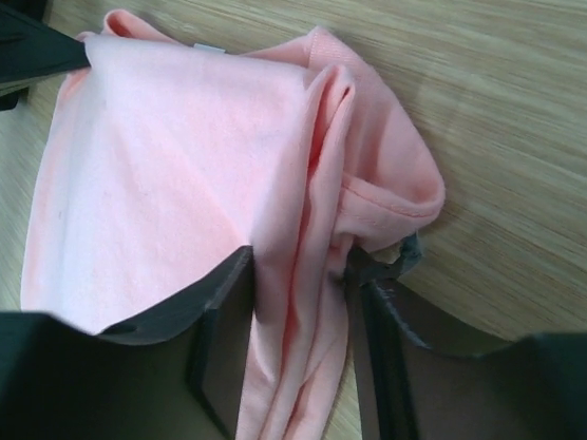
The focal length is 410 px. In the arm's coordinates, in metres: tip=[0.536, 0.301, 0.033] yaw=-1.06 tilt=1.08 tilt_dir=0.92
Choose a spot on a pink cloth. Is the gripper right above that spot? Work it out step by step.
Pink cloth: pixel (185, 155)
Going straight down, the gripper lands at: (300, 258)
Error right in the image: about -0.059 m
Error up in the image: about 0.042 m
Image right, in the arm's axes = (cos(yaw), sin(yaw)) = (cos(-1.06), sin(-1.06)) = (0.489, -0.872)
Image up, in the arm's axes = (-sin(yaw), cos(yaw)) = (0.872, 0.489)
Move = error right * image right + error up * image up = -0.059 * (0.489, -0.872) + 0.042 * (0.872, 0.489) = (0.008, 0.072) m
Goal = tip + move = (0.536, 0.301) + (0.008, 0.072) = (0.544, 0.373) m
Length of the move = sqrt(0.008^2 + 0.072^2) = 0.072 m
Lined up (within 0.02 m)? 0.072 >= 0.02, so no
